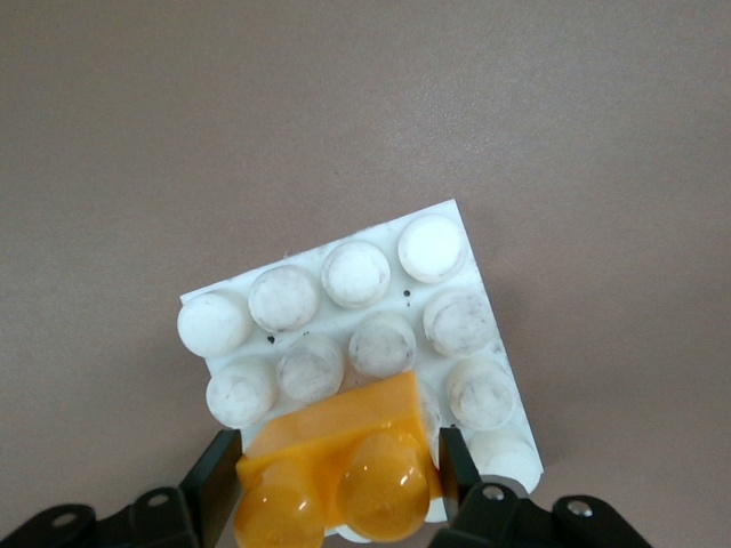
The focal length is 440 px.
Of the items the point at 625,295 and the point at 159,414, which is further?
the point at 159,414

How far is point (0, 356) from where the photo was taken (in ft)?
0.683

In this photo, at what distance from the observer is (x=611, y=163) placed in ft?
0.577

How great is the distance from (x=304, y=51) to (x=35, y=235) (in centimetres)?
14.7

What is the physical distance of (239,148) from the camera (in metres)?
0.188

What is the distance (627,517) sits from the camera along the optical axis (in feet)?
0.629

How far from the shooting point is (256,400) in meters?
0.177

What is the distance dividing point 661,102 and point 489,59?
0.069m

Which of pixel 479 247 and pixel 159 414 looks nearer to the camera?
pixel 479 247

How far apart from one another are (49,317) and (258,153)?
0.125 meters

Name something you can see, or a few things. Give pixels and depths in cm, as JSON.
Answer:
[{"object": "yellow block", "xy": [343, 457], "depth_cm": 13.7}]

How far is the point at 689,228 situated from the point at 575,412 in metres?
0.088

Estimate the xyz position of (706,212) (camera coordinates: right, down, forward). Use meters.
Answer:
(0.135, -0.026, 0.175)

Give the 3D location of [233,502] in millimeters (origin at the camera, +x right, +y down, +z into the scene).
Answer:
(-45, 74, 145)

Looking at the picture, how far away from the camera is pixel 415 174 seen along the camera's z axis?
0.182m

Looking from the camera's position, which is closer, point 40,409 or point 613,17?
point 613,17

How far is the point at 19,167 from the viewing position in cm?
19.7

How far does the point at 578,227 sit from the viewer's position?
7.07 inches
